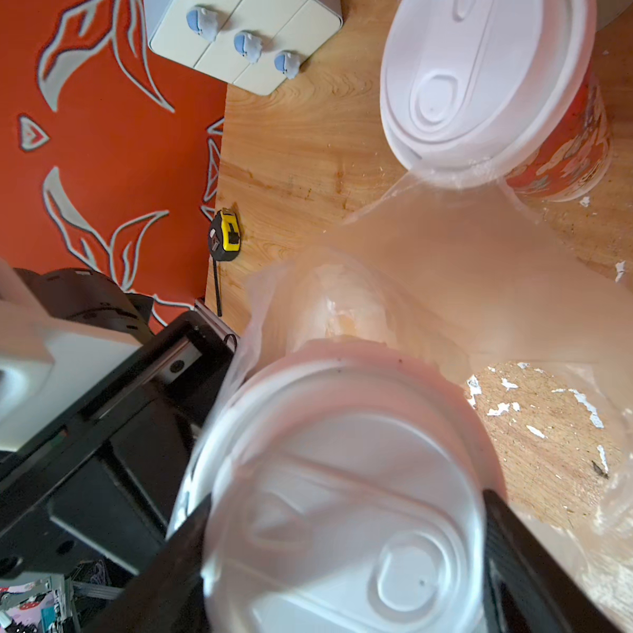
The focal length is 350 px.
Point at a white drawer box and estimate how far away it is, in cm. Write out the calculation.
Location: (231, 40)
Endpoints: (150, 47), (318, 47)
Span in pixels = 318 - 150 = 168 px
Actual span ≈ 19.8 cm
Depth = focal length * actual span / span in pixels = 350 * 19.8 / 168 = 41.2 cm
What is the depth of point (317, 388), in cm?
8.5
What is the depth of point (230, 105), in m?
0.61
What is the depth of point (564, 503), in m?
0.29
